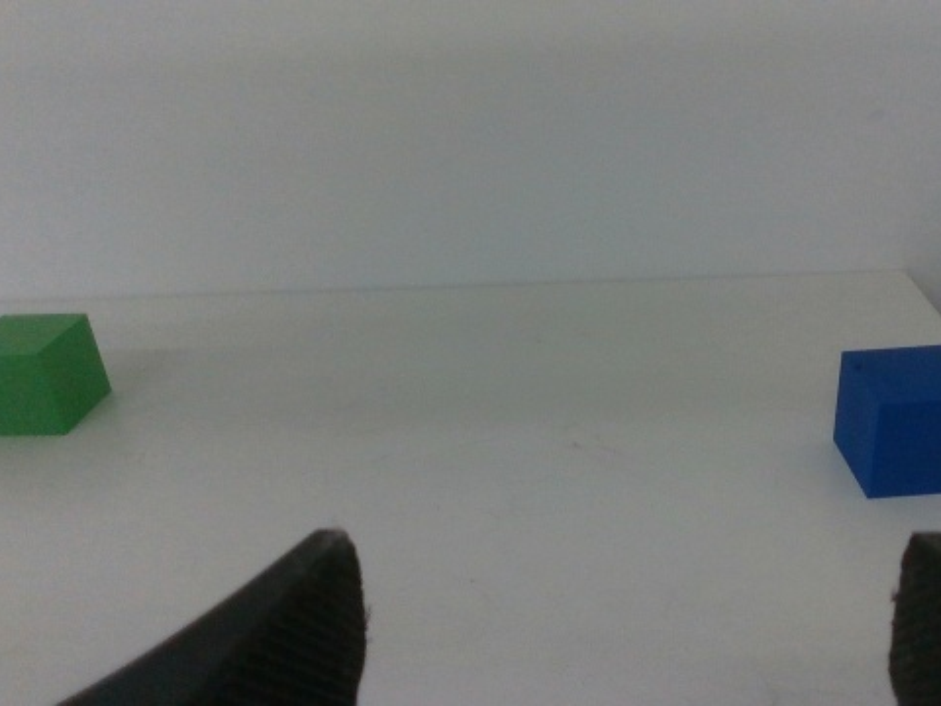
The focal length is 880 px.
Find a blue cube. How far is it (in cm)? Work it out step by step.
Pixel: (914, 416)
Edge pixels: (913, 348), (913, 495)
Size in the image = 495 - 348 = 147 px
Physical size: about 6.9 cm
Depth = focal length * physical size / size in the image = 880 * 6.9 / 147 = 41.3 cm
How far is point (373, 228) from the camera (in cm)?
64.4
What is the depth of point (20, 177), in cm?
63.4
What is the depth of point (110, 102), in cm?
60.7
